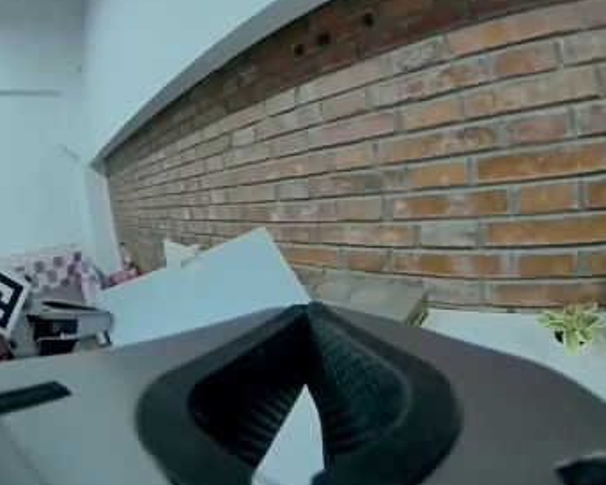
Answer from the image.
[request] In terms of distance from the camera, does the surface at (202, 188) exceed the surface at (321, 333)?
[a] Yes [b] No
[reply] a
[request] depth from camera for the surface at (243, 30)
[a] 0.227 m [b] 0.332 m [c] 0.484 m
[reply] c
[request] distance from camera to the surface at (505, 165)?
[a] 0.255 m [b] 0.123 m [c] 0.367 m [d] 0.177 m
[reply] c
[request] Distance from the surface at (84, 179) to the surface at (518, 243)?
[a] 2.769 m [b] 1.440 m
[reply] a
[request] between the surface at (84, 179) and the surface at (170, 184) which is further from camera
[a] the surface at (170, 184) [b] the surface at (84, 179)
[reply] b
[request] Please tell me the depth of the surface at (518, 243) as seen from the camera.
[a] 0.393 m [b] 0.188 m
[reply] a
